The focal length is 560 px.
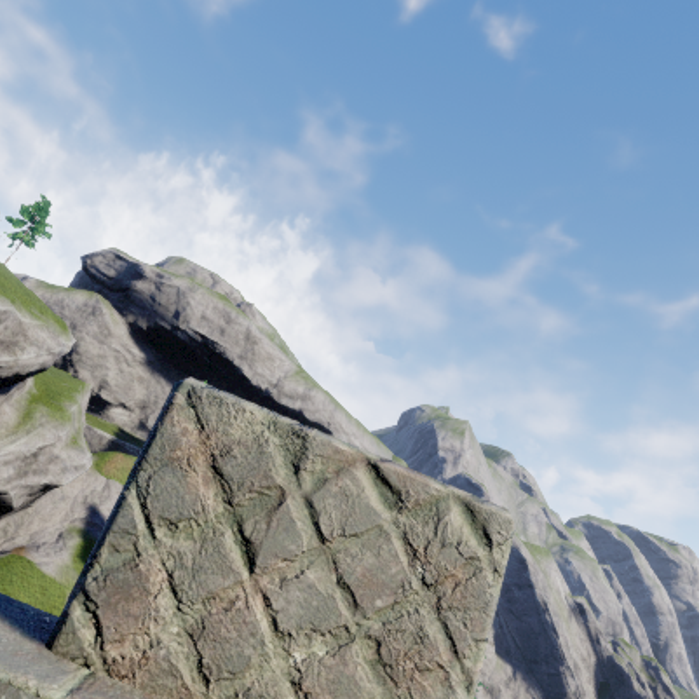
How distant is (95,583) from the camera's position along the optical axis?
5.49ft

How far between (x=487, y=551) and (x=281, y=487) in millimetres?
769

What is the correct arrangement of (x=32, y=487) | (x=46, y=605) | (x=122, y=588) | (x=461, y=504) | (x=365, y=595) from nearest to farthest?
(x=122, y=588)
(x=365, y=595)
(x=461, y=504)
(x=46, y=605)
(x=32, y=487)

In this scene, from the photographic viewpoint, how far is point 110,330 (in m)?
71.9

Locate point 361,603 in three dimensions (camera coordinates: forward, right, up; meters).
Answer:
(1.85, 0.03, -0.86)

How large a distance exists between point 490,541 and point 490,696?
3649 inches

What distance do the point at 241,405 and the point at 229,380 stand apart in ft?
253

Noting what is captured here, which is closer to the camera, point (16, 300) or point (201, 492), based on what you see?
point (201, 492)

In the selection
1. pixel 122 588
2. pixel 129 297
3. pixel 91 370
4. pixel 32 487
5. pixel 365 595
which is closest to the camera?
pixel 122 588

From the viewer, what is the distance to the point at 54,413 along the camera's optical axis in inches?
1863

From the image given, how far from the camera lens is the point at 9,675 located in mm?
1267

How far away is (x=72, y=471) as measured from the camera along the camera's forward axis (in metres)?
46.5

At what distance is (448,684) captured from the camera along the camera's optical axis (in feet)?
5.98

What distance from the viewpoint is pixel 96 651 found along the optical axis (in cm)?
161

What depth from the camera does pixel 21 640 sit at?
5.16 feet

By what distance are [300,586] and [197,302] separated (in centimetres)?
7667

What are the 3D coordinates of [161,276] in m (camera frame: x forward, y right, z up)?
(75.33, -26.29, 9.92)

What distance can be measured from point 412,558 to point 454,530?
0.19 meters

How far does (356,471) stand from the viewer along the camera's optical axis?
2.00 meters

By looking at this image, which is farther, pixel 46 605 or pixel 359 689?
pixel 46 605

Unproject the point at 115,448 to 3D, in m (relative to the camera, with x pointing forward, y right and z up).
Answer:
(68.66, -30.38, -12.97)

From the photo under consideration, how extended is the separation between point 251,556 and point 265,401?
7794 cm

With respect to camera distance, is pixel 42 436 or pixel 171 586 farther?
pixel 42 436
